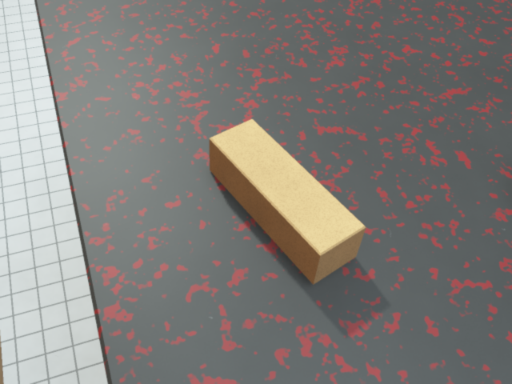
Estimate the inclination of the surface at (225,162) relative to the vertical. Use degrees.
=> 1
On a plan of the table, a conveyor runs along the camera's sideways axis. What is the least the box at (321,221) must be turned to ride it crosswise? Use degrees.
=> 40
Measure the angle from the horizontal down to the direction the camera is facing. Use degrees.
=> 49
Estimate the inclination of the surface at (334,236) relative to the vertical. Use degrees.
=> 90
